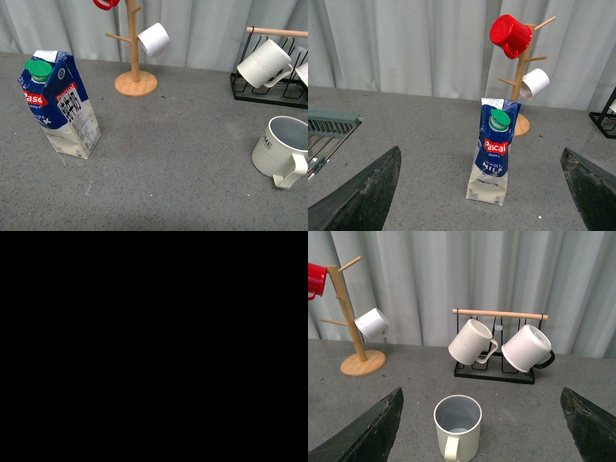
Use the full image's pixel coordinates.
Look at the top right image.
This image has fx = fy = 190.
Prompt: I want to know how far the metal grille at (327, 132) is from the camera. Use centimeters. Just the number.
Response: 62.4

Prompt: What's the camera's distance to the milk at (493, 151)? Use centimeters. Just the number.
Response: 28.2

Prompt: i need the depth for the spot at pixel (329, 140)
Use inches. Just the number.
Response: 23.6

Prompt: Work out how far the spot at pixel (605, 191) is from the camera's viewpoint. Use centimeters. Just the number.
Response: 7.2

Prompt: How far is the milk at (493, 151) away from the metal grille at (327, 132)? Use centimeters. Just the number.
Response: 59.5

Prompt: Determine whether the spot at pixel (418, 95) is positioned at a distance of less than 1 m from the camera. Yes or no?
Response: Yes

